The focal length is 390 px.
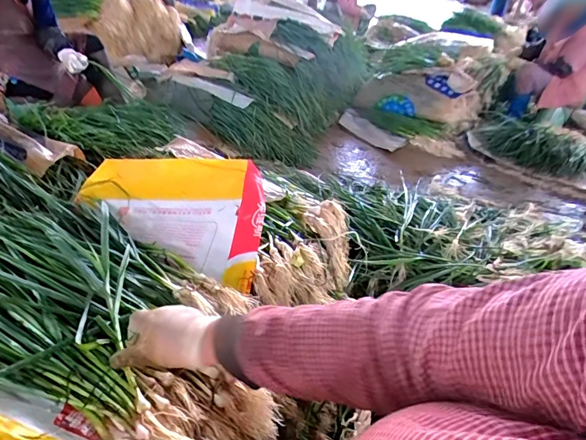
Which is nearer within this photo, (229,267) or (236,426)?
(236,426)

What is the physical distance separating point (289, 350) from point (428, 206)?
3.401ft

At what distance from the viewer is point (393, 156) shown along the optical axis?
1920 millimetres

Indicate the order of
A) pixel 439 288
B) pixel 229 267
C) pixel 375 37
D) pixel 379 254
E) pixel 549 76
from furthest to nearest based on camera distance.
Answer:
pixel 375 37, pixel 549 76, pixel 379 254, pixel 229 267, pixel 439 288

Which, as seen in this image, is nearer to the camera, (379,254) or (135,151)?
(379,254)

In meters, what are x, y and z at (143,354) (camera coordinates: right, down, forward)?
(-0.177, 0.158, 0.459)

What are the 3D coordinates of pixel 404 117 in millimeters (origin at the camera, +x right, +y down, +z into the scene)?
(571, -526, 1990)

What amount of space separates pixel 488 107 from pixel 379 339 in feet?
6.927

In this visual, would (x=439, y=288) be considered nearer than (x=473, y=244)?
Yes

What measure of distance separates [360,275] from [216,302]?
539 millimetres

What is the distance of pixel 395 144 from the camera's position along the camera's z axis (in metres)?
1.969

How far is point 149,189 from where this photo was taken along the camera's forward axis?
0.884m

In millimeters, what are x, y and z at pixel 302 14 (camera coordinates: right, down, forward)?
(39, -877, 1662)

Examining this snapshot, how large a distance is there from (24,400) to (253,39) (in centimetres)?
162.0

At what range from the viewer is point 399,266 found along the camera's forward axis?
1.057 m

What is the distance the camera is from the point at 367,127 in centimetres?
205.7

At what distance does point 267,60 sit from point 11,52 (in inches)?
40.18

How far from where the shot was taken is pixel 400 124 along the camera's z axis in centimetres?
199.5

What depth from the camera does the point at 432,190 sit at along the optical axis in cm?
161.4

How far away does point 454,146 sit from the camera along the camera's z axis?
191.5cm

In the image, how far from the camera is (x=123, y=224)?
2.599 feet

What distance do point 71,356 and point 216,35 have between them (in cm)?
168.0

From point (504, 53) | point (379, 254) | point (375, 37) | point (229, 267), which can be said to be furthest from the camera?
point (375, 37)
